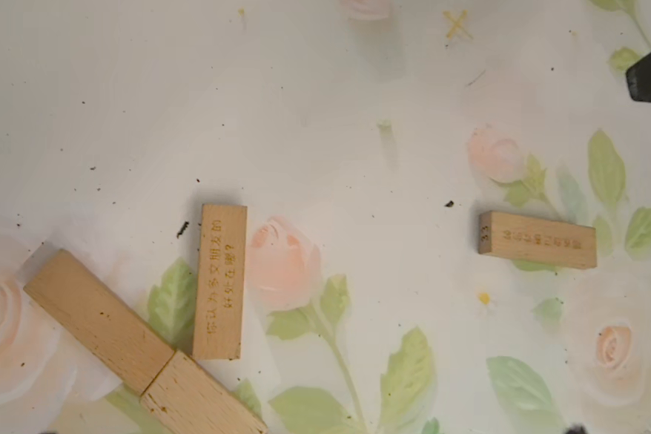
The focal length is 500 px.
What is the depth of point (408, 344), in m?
0.293
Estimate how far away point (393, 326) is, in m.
0.293
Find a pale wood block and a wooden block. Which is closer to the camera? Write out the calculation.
Pale wood block: pixel (67, 290), depth ≈ 24.5 cm
Wooden block: pixel (225, 219), depth ≈ 27.1 cm
Compare the depths: 24.5 < 27.1
Closer to the camera: pale wood block
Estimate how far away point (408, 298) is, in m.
0.299
